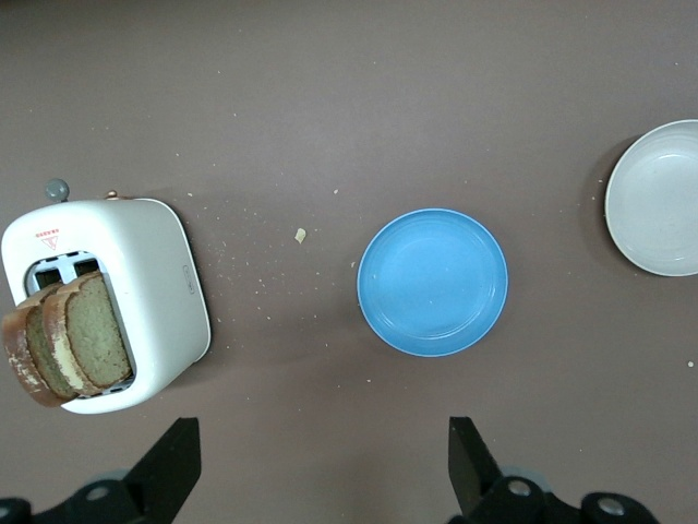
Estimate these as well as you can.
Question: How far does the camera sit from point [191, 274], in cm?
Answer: Approximately 55.0 cm

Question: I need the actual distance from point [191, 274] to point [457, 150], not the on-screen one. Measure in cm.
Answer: Approximately 38.4 cm

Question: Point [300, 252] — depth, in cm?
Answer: Approximately 57.5 cm

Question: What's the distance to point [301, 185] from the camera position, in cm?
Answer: Approximately 56.2 cm

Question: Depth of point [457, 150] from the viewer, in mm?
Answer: Approximately 552 mm

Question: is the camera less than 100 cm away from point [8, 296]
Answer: Yes

